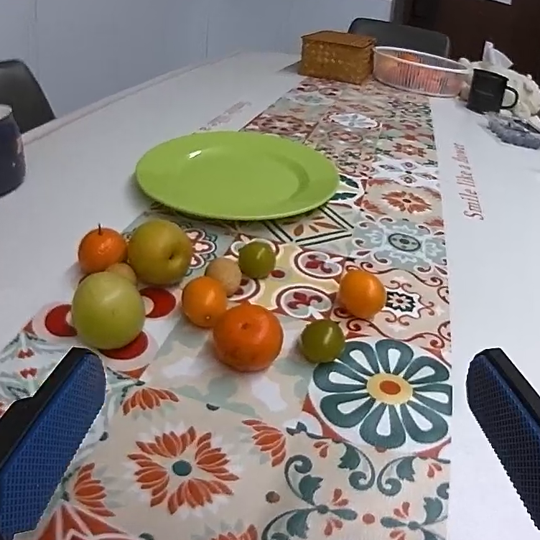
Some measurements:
Query: Hey, how wide's the largest orange at (249, 335)? Tell me briefly.
Result: That'd be about 0.041 meters.
Query: Is the patterned table runner nearer to the camera than the green plate, or the other way round? Tell me briefly.
Result: The patterned table runner, I think.
